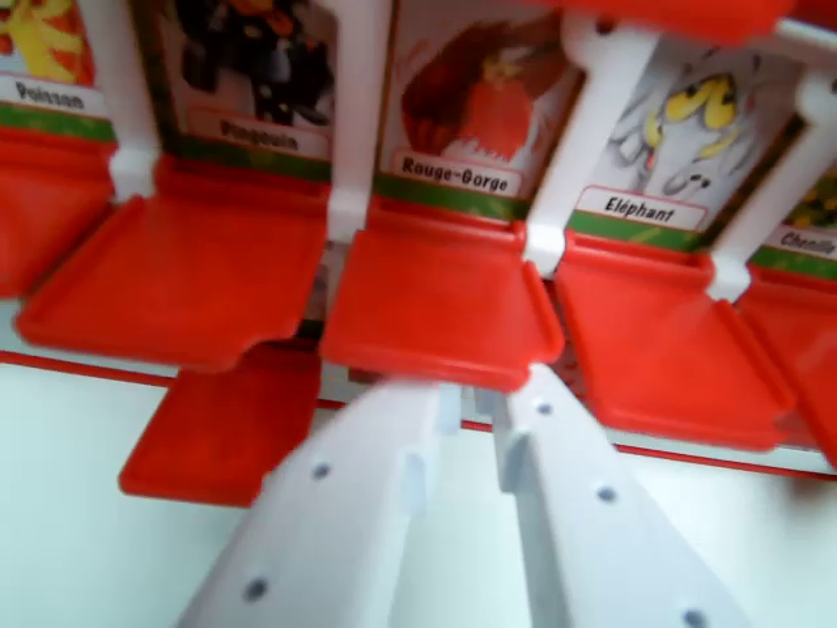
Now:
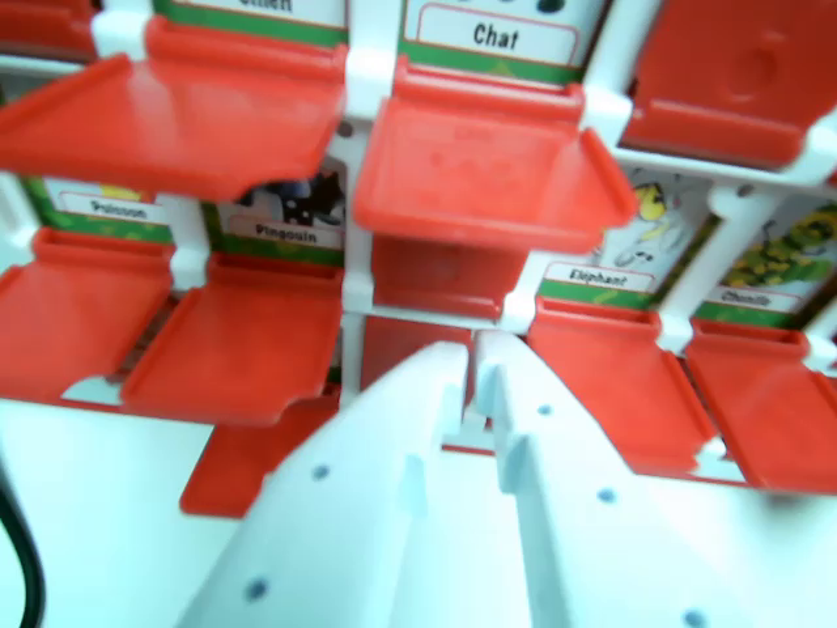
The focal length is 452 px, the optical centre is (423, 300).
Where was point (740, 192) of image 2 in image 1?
[834, 86]
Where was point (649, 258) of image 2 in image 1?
[705, 184]
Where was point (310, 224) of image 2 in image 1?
[289, 123]
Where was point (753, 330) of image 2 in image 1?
[816, 280]
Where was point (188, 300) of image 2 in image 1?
[129, 210]
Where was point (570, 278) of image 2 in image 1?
[607, 209]
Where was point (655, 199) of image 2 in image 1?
[725, 98]
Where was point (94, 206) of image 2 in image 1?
[20, 90]
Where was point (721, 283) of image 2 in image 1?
[784, 221]
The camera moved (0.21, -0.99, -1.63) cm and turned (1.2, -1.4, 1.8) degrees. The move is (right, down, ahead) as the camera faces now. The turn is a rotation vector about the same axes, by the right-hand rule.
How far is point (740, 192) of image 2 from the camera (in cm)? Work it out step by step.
In image 1: (834, 86)
Lens distortion: small
With the camera's turn undone = (834, 86) rotated by (-1.2, 1.4, -1.8) degrees = (843, 80)
Disparity in y = 80 - 192 = -112 px
Pixels from centre = 80 - 300 = -220 px
Depth = (focal length × move down - pixels from centre × move ahead) / disparity = (452 × (-0.99) - (-220) × (-1.63)) / (-112) = (-447.48 - 358.6) / (-112) = -806.08 / (-112) = 7.2 cm
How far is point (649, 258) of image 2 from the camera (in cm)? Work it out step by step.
In image 1: (705, 184)
Lens distortion: small
With the camera's turn undone = (705, 184) rotated by (-1.2, 1.4, -1.8) degrees = (715, 183)
Disparity in y = 183 - 258 = -75 px
Pixels from centre = 183 - 300 = -117 px
Depth = (focal length × move down - pixels from centre × move ahead) / disparity = (452 × (-0.99) - (-117) × (-1.63)) / (-75) = (-447.48 - 190.71) / (-75) = -638.19 / (-75) = 8.5 cm
